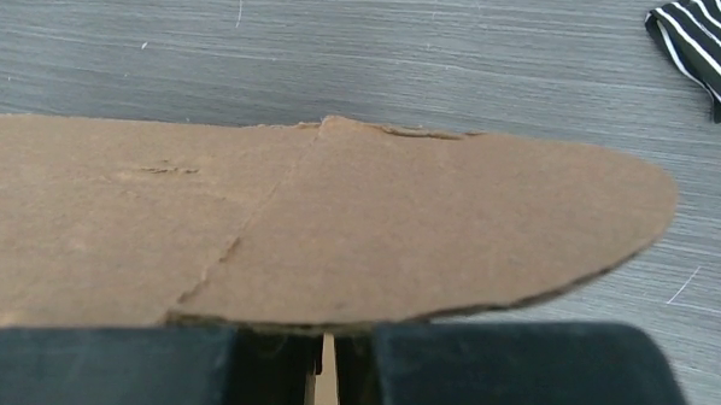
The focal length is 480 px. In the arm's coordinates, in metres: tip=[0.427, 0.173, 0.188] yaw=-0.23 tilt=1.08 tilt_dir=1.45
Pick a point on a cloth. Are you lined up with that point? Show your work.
Cloth: pixel (685, 27)
Going straight down, the gripper lands at: (379, 261)
Error right in the image ≈ 0.188 m
Error up in the image ≈ 0.133 m
Image right, in the arm's axes = (cos(yaw), sin(yaw)) = (cos(-0.23), sin(-0.23)) = (0.974, -0.228)
Image up, in the arm's axes = (-sin(yaw), cos(yaw)) = (0.228, 0.974)
Move = error right × image right + error up × image up = 0.188 × (0.974, -0.228) + 0.133 × (0.228, 0.974) = (0.213, 0.087) m
New position = tip + move = (0.427, 0.173) + (0.213, 0.087) = (0.640, 0.260) m
Length of the move = √(0.213² + 0.087²) = 0.230 m
Lined up (within 0.02 m)? 0.230 ≥ 0.02, so no
